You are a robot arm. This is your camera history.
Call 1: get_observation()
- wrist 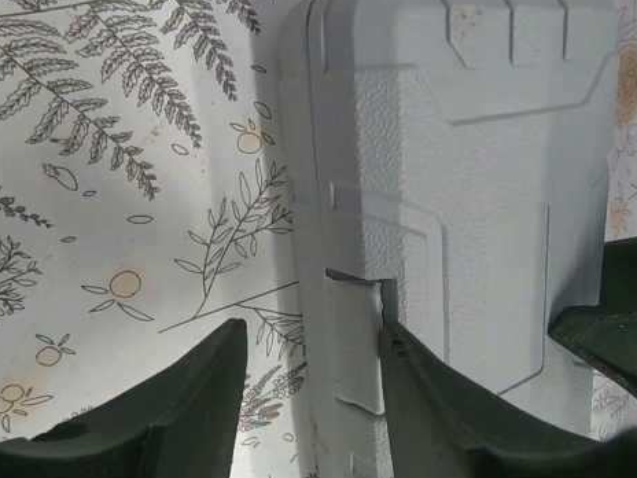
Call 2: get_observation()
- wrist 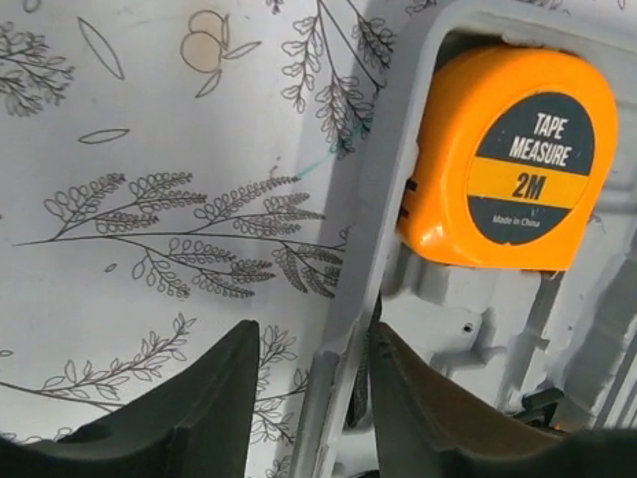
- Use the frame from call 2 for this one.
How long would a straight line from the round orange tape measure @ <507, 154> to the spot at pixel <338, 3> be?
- roughly 0.055 m
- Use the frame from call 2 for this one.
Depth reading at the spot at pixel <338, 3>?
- roughly 0.131 m
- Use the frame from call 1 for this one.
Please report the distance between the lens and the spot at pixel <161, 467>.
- roughly 0.071 m
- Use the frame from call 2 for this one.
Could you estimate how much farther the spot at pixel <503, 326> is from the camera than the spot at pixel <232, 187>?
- roughly 0.041 m
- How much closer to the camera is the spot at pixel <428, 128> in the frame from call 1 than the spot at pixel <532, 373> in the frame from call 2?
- 0.049 m
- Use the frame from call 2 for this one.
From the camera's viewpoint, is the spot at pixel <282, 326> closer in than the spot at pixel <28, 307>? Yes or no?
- no
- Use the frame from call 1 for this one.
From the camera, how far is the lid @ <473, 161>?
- roughly 0.152 m
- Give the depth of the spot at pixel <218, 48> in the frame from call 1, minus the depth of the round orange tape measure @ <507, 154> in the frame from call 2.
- 0.027 m
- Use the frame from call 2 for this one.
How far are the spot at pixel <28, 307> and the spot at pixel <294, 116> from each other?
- roughly 0.082 m
